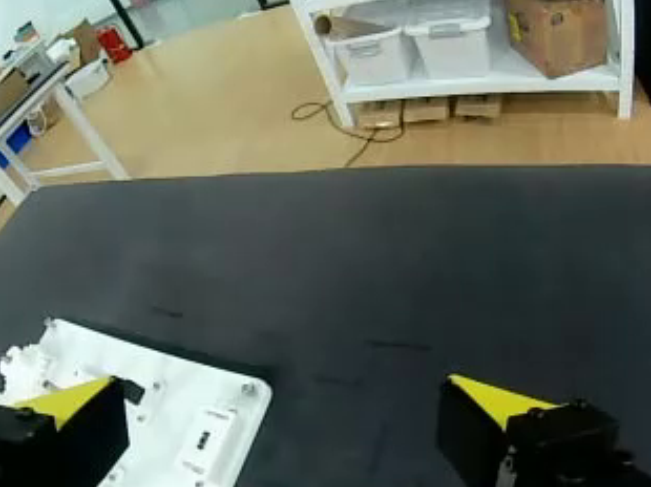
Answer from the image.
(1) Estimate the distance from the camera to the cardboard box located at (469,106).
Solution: 1.451 m
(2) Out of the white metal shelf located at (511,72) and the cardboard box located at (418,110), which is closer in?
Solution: the white metal shelf
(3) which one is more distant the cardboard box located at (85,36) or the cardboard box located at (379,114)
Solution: the cardboard box located at (85,36)
